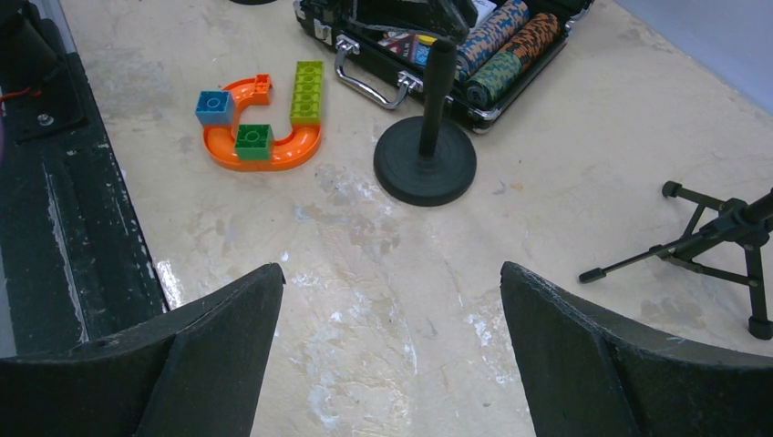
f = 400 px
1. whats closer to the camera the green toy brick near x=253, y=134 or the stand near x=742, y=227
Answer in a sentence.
Looking at the green toy brick near x=253, y=134 and the stand near x=742, y=227, what sits nearer the lens is the stand.
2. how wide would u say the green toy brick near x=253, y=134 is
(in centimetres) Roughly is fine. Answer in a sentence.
Measured across, the green toy brick near x=253, y=134 comes to 4 cm.
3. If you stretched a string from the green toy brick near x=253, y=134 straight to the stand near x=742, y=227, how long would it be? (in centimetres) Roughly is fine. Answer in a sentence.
The straight-line distance between the green toy brick near x=253, y=134 and the stand near x=742, y=227 is 43 cm.
